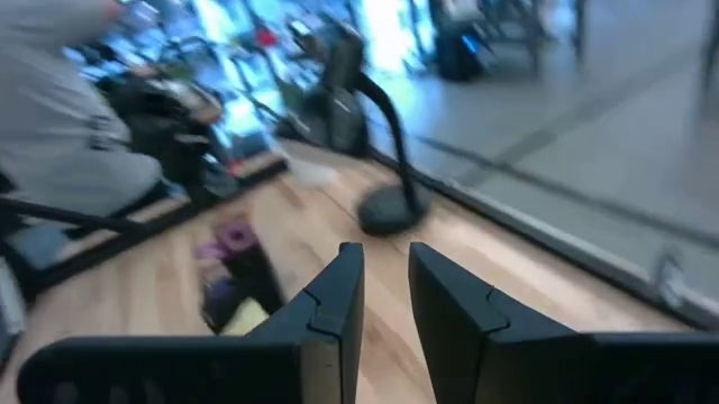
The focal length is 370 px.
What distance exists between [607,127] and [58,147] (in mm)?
2793

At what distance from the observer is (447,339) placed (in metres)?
0.080

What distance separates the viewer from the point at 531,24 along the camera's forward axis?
10.093ft

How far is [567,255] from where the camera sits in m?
0.436

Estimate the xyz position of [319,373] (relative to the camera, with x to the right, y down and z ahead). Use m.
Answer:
(-0.004, 0.018, 0.038)

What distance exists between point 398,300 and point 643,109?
8.988 feet

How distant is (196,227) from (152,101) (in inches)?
10.91

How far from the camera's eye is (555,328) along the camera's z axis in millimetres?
61

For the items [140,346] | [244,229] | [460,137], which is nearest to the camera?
[140,346]

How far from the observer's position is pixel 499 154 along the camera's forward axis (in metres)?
2.364

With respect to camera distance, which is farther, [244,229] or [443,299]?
[244,229]

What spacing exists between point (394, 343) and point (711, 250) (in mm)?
1672

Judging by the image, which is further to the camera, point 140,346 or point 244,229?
point 244,229

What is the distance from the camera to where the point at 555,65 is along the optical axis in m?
3.175

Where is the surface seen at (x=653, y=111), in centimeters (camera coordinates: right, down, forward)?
(190.1, -58.1, 232.9)

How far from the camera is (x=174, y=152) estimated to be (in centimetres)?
62.5

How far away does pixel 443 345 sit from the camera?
3.26 inches

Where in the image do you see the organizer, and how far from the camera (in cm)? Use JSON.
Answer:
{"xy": [242, 286], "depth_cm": 51.0}
